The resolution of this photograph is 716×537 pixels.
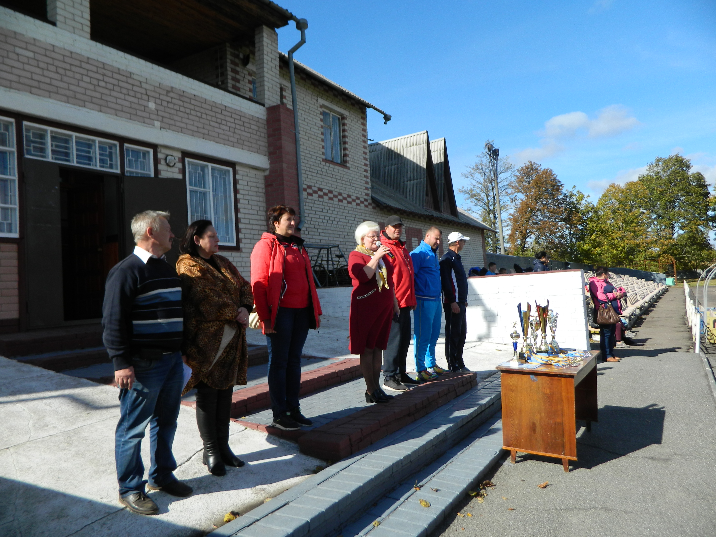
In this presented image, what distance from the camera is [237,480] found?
3.22 m

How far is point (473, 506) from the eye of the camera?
10.9ft

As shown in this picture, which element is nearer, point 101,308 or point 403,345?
point 403,345

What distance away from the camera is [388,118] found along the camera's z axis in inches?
648

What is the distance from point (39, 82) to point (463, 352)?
7683mm

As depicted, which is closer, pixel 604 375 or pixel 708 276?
pixel 604 375

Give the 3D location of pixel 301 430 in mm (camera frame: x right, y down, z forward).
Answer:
(-459, 1301, 3994)

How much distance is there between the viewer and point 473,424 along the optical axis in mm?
4930

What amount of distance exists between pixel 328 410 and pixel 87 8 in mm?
7341

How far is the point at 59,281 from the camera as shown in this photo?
6812mm

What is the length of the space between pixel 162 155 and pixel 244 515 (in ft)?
24.0

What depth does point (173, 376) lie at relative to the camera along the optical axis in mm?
3043

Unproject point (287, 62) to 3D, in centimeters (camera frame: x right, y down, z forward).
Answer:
(-176, -517, 1247)

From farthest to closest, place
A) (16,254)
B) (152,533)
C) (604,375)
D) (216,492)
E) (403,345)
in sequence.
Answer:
(604,375), (16,254), (403,345), (216,492), (152,533)

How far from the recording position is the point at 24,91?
6.68 m

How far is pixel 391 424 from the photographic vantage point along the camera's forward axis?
13.8 feet

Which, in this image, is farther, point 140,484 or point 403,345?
point 403,345

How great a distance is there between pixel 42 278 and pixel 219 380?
4671 mm

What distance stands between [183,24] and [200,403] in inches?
363

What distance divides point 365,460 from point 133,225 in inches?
86.3

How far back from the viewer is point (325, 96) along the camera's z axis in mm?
14305

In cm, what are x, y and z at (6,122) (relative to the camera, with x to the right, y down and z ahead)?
(-464, -193, 654)

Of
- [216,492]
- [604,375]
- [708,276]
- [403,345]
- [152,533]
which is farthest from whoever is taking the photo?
[708,276]
